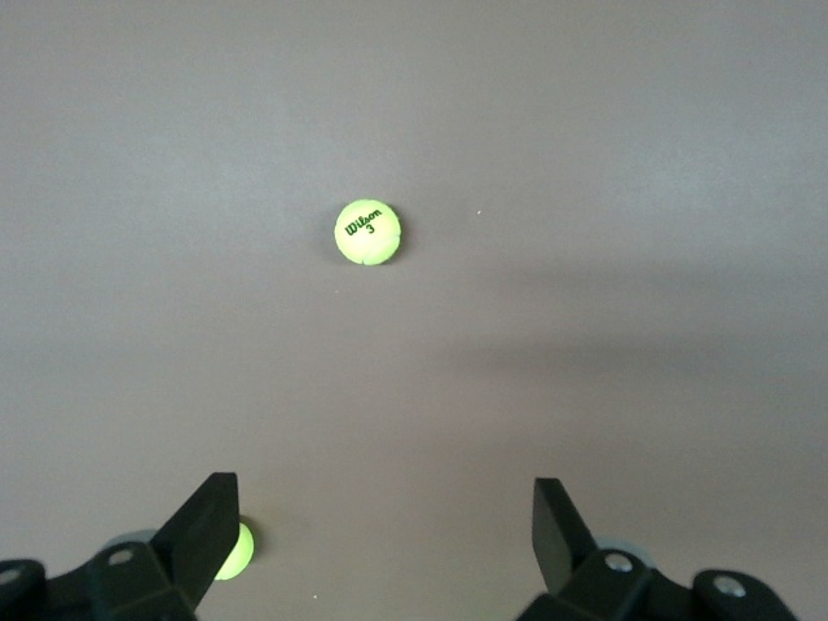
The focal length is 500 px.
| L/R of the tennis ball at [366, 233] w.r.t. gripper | Left |
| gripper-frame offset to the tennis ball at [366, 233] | 4.1 cm to the left; 11.4 cm up; 34.6 cm forward |
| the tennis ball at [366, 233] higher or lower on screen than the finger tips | Higher |
